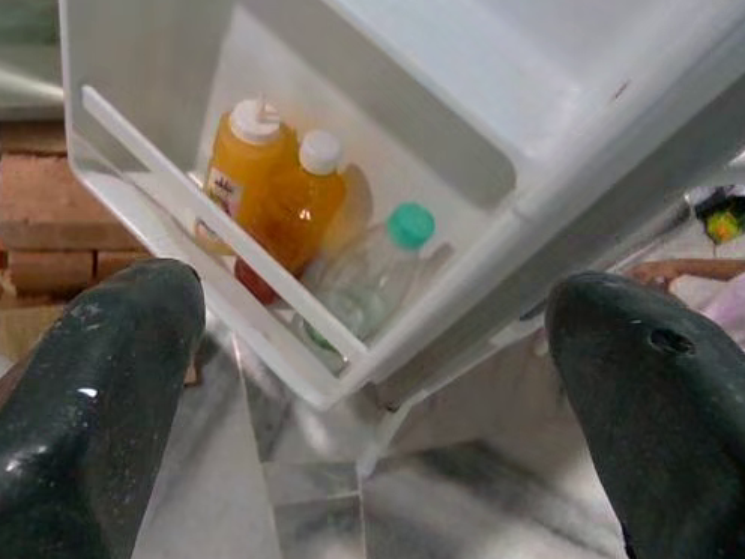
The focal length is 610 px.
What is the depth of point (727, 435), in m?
0.061
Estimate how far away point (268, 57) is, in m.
0.444
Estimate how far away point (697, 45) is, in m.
0.205
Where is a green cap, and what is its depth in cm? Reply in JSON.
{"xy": [412, 221], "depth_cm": 38.5}
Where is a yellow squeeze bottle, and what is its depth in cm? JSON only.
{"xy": [253, 142], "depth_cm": 46.0}
